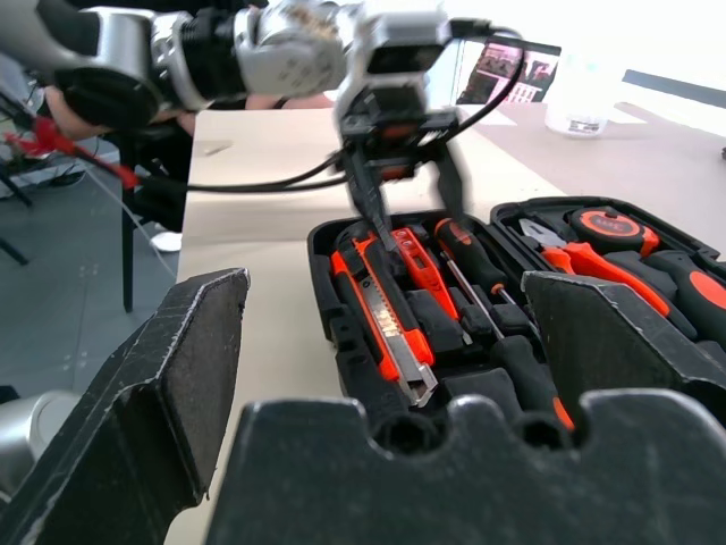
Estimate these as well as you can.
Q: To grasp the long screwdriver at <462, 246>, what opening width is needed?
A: Approx. 2.0 cm
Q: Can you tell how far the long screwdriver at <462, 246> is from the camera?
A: Approx. 31.8 cm
